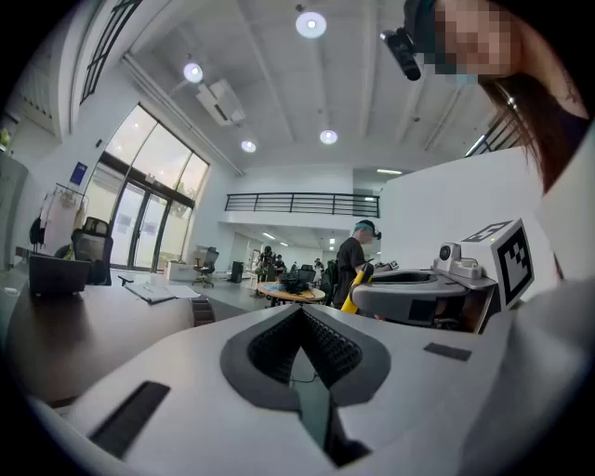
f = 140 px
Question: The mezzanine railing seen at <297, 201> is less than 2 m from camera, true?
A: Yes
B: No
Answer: B

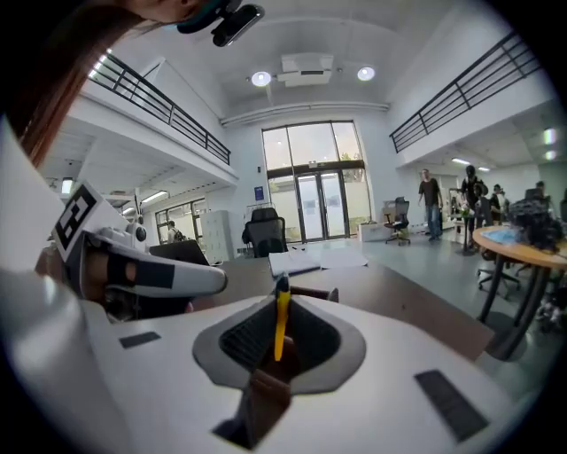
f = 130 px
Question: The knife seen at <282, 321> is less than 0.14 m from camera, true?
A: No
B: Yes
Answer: B

